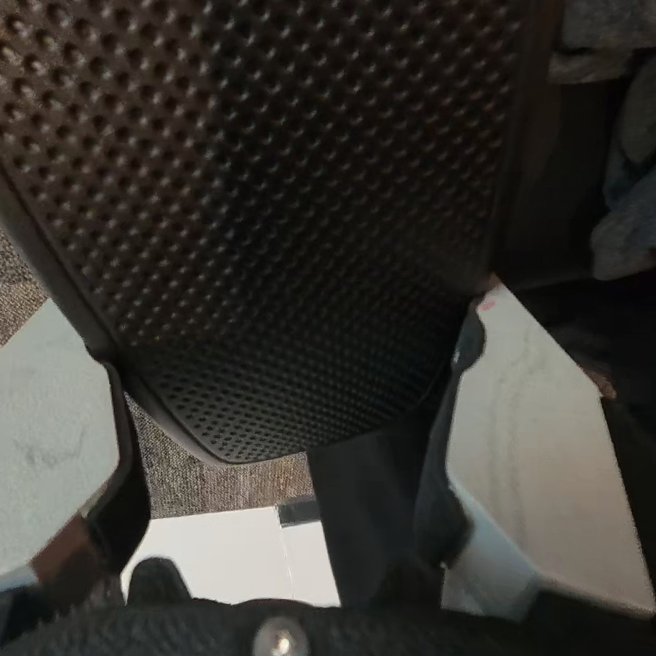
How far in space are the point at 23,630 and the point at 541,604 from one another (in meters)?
0.062

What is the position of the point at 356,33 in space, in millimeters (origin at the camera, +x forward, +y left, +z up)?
(67, -4, 41)

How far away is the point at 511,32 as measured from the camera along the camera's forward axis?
7.4 cm

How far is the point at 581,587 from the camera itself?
6.3cm

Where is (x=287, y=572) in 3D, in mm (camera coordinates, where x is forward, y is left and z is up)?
(1143, 100, -551)

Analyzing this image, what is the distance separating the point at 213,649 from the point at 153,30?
7.2 centimetres

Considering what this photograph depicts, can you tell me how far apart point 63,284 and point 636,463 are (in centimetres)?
9.5

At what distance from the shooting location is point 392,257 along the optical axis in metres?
0.096

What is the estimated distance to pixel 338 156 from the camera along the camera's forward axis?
7.8cm

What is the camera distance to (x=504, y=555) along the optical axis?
6.7 centimetres

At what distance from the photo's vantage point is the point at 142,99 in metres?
0.064

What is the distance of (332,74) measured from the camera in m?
0.070

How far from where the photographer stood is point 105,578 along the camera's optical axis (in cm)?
7.1

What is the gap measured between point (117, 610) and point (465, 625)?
3.7 cm

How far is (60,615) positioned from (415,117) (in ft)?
0.288

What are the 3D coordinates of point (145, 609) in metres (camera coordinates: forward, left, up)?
(0.053, 0.020, -0.030)

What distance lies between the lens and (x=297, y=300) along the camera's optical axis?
0.316 ft
